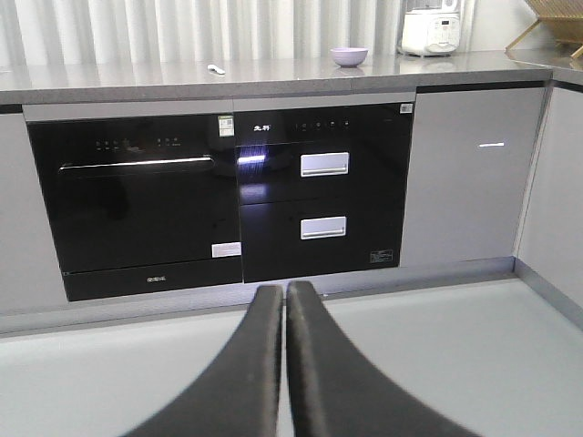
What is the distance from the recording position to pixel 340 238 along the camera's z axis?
63.46 inches

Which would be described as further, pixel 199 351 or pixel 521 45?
pixel 521 45

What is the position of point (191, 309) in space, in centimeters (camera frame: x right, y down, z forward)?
(-32.1, 39.9, 162.6)

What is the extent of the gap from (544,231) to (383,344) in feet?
2.307

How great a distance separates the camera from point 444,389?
127.8 cm

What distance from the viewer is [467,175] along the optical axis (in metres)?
1.584

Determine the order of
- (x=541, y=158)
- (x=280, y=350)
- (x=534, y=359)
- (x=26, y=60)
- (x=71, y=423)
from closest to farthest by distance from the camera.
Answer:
(x=280, y=350) → (x=71, y=423) → (x=534, y=359) → (x=541, y=158) → (x=26, y=60)

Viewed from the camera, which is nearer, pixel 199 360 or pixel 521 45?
pixel 199 360

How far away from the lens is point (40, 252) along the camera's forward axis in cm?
143.3

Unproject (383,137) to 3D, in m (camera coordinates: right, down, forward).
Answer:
(0.337, -0.201, 1.484)

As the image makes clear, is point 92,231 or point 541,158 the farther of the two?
point 541,158

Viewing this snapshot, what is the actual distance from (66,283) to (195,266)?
417 mm

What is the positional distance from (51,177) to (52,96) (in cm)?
23.8

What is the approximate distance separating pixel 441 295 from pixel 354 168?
615 mm

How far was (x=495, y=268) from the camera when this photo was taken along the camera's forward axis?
1785mm

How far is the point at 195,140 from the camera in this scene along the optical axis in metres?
1.381

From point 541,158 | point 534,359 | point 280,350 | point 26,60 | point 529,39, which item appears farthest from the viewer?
point 529,39

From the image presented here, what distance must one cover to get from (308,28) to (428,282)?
1.157 meters

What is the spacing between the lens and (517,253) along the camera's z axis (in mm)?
1749

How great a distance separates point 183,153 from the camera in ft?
4.559

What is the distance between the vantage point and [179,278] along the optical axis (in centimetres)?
156.1

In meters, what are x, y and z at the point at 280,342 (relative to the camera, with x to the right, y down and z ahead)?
(0.000, 0.030, 0.094)

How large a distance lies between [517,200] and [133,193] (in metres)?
1.345
